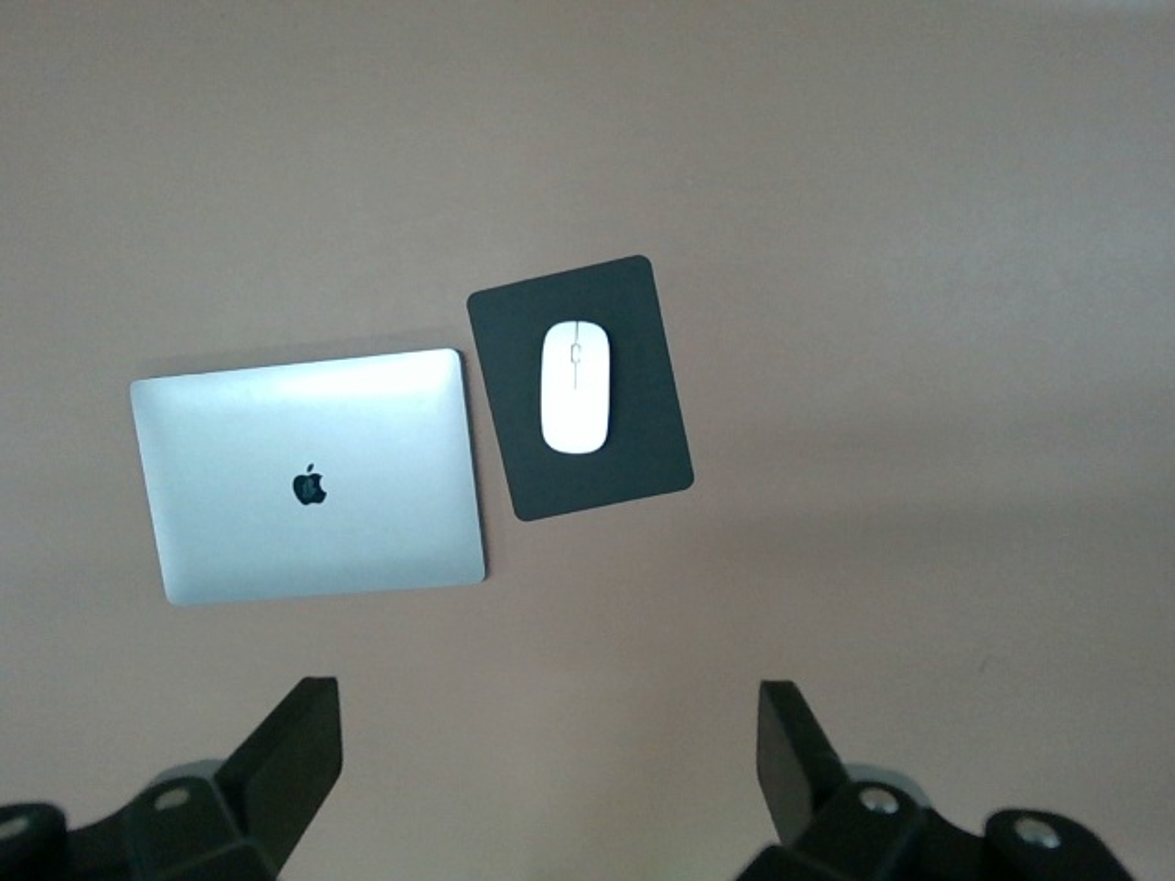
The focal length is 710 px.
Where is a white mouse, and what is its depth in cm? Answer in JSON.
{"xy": [575, 386], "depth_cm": 60.9}
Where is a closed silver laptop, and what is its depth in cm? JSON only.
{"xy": [311, 479], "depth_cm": 64.1}
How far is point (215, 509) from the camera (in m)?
0.649
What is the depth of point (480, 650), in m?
0.663
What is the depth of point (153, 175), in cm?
62.0
